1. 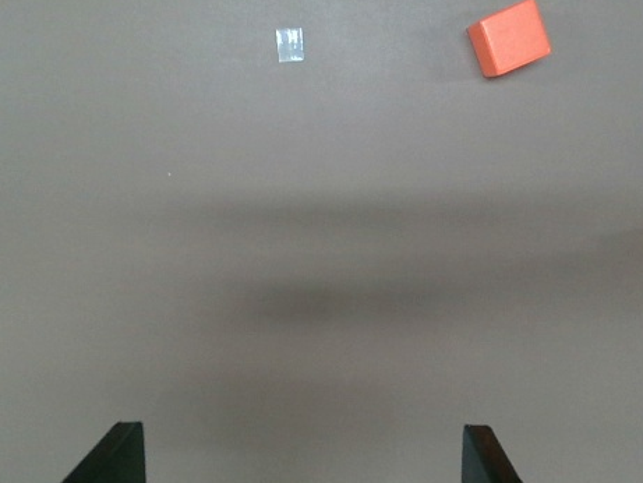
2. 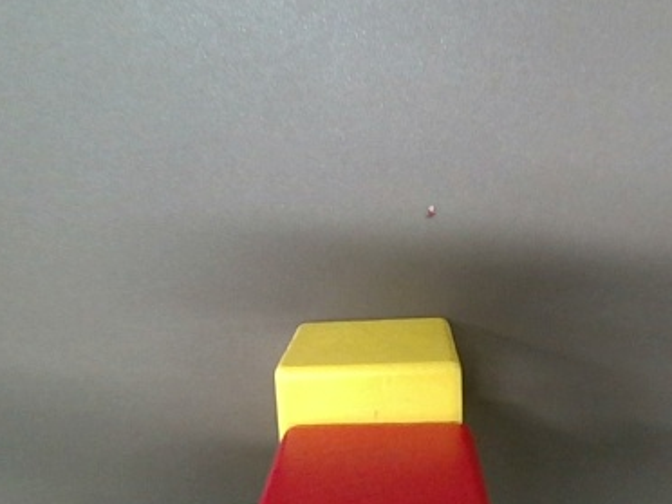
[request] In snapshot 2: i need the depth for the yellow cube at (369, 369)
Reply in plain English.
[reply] I'd say 18.0 cm.
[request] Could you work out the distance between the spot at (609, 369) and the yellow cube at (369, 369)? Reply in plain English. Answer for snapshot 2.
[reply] Best guess: 9.2 cm.
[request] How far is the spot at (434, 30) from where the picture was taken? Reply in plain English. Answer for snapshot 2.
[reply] Maybe 20.7 cm.
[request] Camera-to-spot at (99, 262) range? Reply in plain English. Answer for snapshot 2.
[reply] Around 23.0 cm.
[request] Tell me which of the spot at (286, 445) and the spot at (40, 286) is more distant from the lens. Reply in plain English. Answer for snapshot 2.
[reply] The spot at (40, 286) is farther.
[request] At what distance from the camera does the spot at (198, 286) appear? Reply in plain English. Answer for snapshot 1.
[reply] It's about 56.7 cm away.
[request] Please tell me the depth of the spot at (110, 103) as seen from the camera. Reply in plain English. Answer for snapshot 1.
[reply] Its depth is about 52.1 cm.
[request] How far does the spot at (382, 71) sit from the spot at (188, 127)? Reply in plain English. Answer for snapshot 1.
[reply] I get 19.3 cm.
